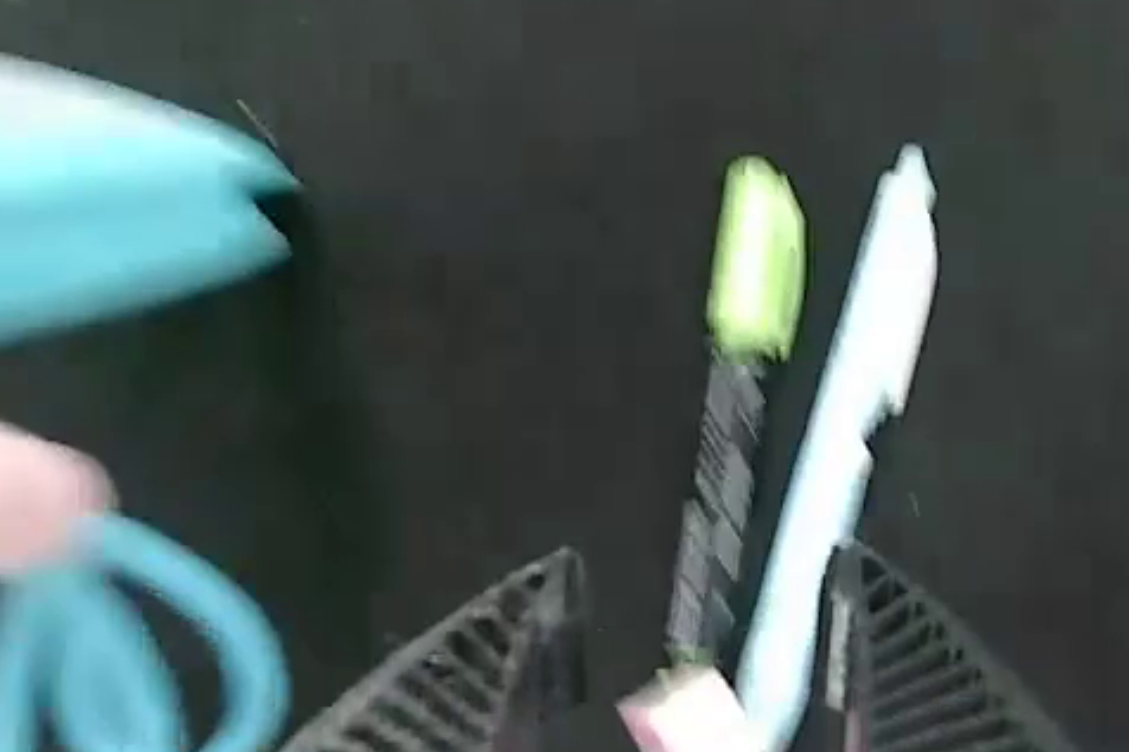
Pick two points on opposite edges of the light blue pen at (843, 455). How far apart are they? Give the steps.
Physical span ≈ 13.6 cm
Endpoints: (759, 738), (928, 169)
Span in the image = sqrt((928 - 759)^2 + (738 - 169)^2) = 594 px
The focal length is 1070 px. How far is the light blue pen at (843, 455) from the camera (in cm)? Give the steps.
Depth = focal length * physical span / span in the image = 1070 * 13.6 / 594 = 24.5 cm
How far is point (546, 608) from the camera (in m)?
0.120
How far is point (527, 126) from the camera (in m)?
0.247
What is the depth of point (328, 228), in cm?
23.6
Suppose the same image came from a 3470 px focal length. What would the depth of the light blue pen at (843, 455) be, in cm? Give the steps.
Depth = focal length * physical span / span in the image = 3470 * 13.6 / 594 = 79.4 cm
